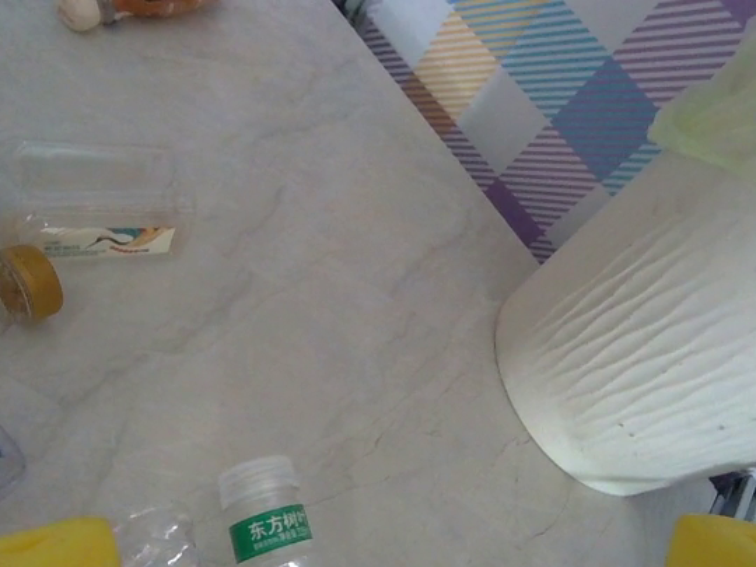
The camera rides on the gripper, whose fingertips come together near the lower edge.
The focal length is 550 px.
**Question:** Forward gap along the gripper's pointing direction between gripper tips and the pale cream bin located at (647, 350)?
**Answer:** Something like 234mm.

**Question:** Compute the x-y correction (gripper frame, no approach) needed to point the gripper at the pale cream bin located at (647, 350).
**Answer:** Shift 162mm right and 84mm down.

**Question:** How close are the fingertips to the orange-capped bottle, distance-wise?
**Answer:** About 266mm straight-line.

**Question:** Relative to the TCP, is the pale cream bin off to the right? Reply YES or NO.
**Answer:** YES

